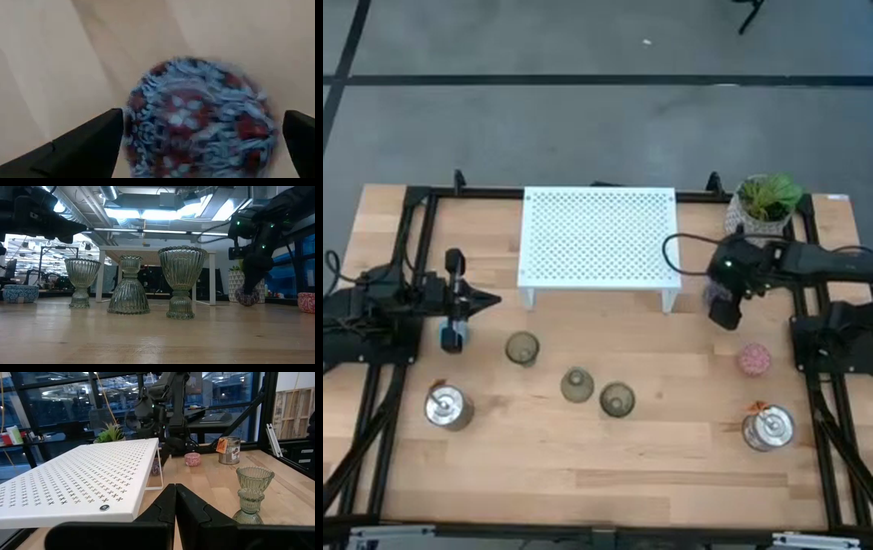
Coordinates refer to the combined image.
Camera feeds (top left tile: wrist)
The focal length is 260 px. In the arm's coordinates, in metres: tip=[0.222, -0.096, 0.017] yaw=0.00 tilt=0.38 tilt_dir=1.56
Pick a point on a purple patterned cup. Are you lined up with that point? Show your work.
Purple patterned cup: pixel (202, 139)
Where the gripper would land: (207, 122)
Gap right in the picture ≈ -0.002 m
Gap up in the picture ≈ -0.005 m
Picture right, in the arm's axes = (cos(yaw), sin(yaw)) = (cos(0.00), sin(0.00)) = (1.000, 0.000)
Picture up, in the arm's axes = (-sin(yaw), cos(yaw)) = (0.000, 1.000)
Move = gap right × picture right + gap up × picture up = -0.002 × (1.000, 0.000) + (-0.005) × (0.000, 1.000) = (-0.002, -0.005) m
Target = tip + move = (0.222, -0.096) + (-0.002, -0.005) = (0.220, -0.101) m
Distance to move = √((-0.002)² + (-0.005)²) = 0.005 m
Lined up (within 0.02 m)? 0.005 < 0.02, so yes
